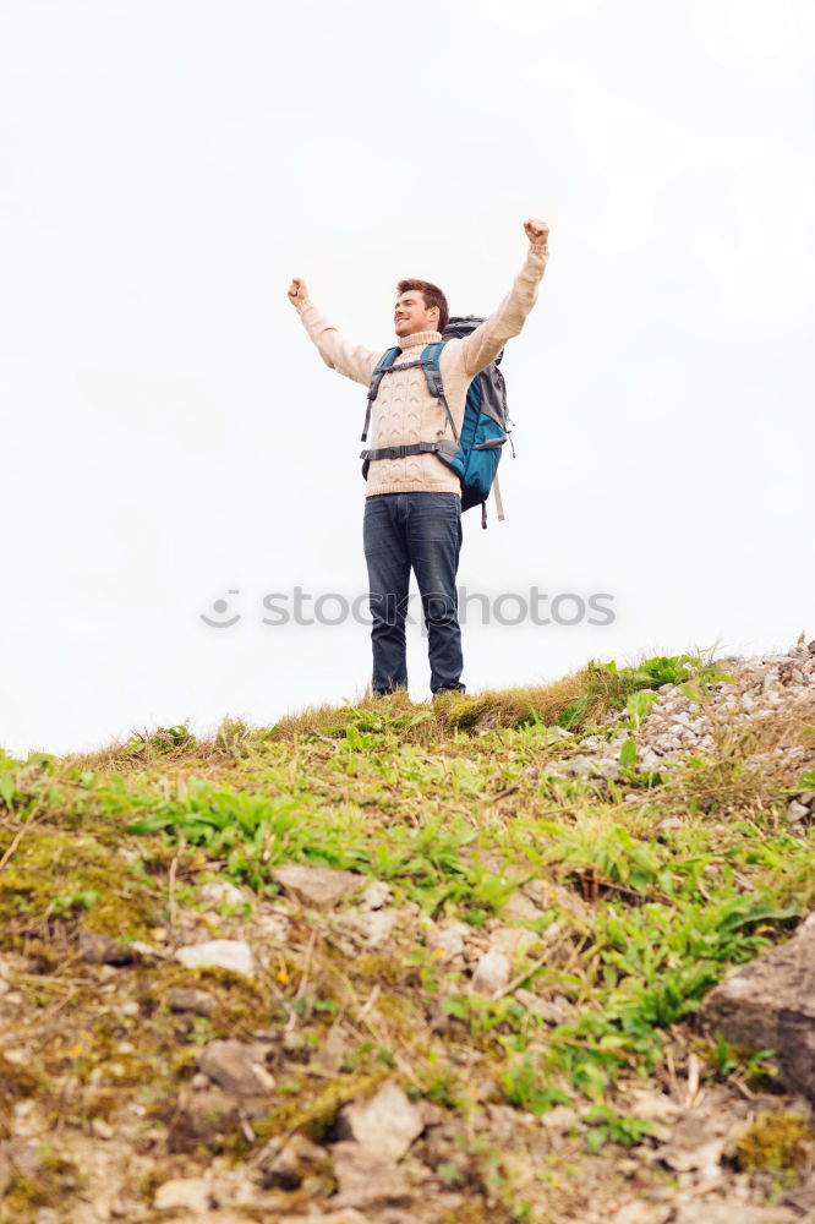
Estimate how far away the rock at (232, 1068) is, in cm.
298.6
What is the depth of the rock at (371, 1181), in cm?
274.4
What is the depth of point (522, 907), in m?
4.15
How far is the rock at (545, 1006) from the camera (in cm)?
361.2
